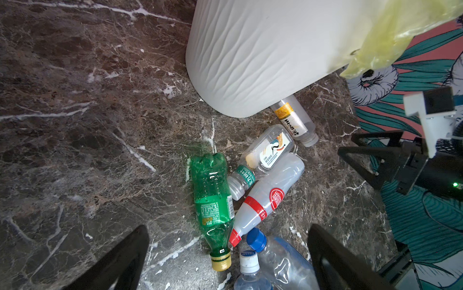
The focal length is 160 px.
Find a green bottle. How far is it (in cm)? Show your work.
Pixel: (213, 196)
Endpoints: (196, 215), (233, 209)
Size in the image = √((233 - 196)² + (215 - 209)²) = 37 px
True size ≈ 5.5 cm
Depth = focal length · true size / size in the image = 160 · 5.5 / 37 = 23.8 cm
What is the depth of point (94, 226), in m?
0.217
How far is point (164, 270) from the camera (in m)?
0.240
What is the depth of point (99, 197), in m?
0.226
